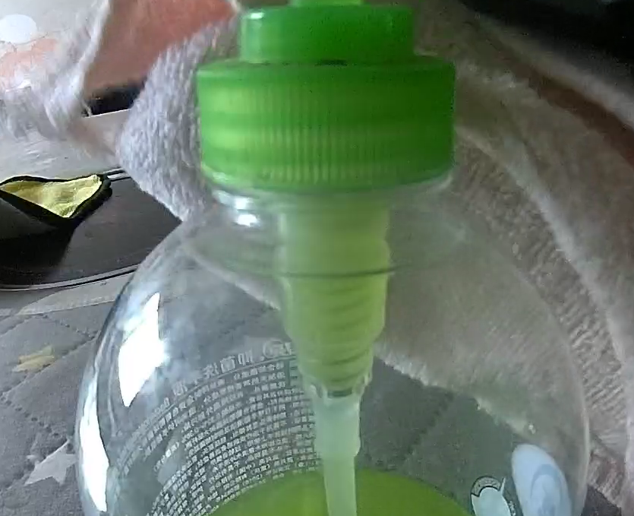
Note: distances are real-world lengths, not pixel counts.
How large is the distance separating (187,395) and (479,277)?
48 millimetres

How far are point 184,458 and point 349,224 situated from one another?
0.045 m

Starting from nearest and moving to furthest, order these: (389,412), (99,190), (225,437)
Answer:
(225,437)
(389,412)
(99,190)

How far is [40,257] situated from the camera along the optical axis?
372 mm

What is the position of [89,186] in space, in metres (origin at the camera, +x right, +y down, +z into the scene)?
(-0.213, -0.076, 0.504)

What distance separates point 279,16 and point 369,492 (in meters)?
0.082

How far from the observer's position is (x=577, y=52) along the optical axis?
0.297ft

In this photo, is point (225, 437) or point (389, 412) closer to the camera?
point (225, 437)

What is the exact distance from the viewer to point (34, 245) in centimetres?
39.1

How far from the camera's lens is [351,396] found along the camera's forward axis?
7.8cm

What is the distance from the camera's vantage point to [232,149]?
7.2 cm

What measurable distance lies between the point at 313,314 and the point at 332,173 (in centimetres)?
2.0

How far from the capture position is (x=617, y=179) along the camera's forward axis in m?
0.088

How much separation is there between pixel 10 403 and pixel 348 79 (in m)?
0.220

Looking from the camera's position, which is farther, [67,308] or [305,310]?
[67,308]

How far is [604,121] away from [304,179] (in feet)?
0.189

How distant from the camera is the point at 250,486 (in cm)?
9.5

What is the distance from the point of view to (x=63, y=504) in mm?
163

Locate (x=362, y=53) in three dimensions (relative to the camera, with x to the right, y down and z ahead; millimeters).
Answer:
(5, -26, 67)

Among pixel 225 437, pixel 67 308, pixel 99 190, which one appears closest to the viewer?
pixel 225 437

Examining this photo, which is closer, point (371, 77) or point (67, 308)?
point (371, 77)

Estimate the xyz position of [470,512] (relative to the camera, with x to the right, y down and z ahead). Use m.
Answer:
(0.026, 0.043, 0.086)

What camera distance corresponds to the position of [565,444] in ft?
0.270
